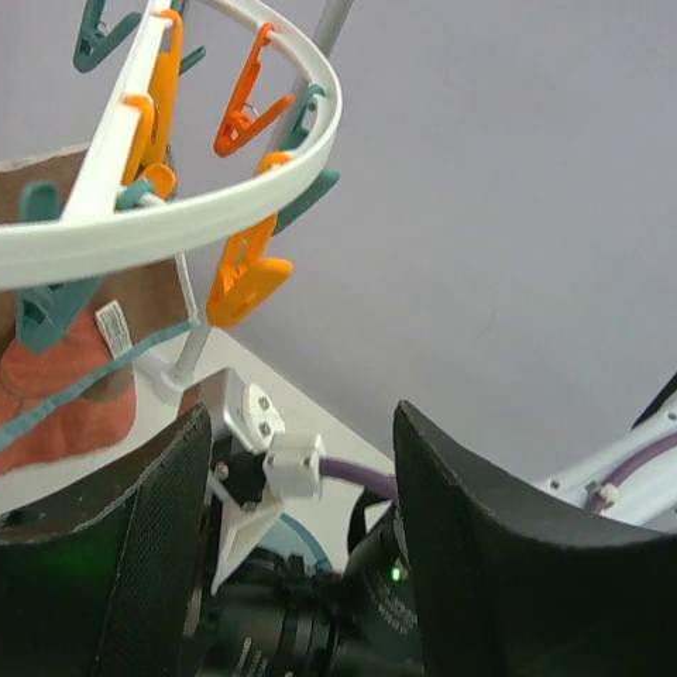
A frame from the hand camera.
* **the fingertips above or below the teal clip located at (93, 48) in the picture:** Below
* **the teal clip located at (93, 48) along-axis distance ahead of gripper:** 292 millimeters
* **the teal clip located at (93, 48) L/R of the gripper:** Left
